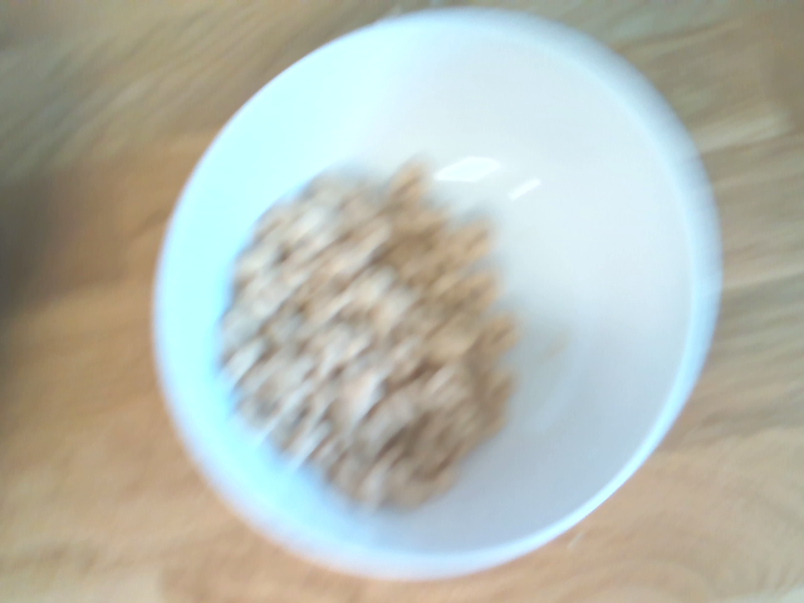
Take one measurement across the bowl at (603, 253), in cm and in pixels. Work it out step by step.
Physical size ≈ 21.2 cm
Edge pixels: (200, 466), (674, 117)
Apparent size = √((674 - 200)² + (466 - 117)²) = 589 px
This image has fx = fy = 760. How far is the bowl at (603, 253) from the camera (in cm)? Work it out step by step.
Depth = focal length · physical size / apparent size = 760 · 21.2 / 589 = 27.4 cm
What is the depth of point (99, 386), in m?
0.27
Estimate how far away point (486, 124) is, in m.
0.26
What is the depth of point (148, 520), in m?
0.26
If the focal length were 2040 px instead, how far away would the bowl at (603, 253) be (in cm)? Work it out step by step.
Depth = focal length · physical size / apparent size = 2040 · 21.2 / 589 = 73.4 cm
